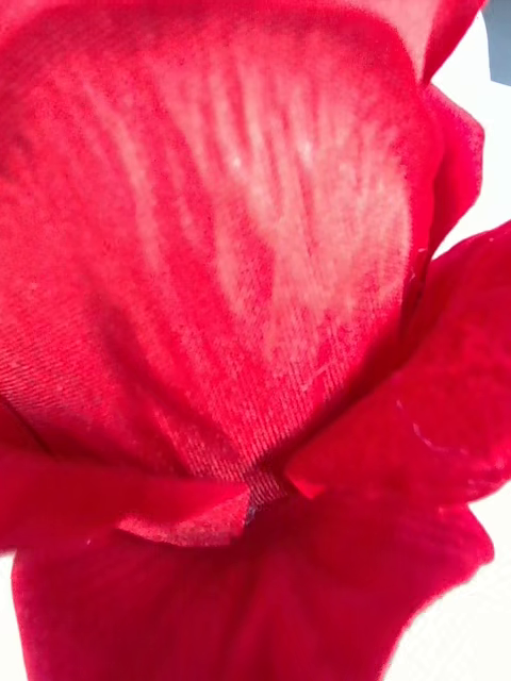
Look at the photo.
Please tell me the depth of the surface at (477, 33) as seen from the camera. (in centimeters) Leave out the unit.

32.3

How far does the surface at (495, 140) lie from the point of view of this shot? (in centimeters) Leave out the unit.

33.3

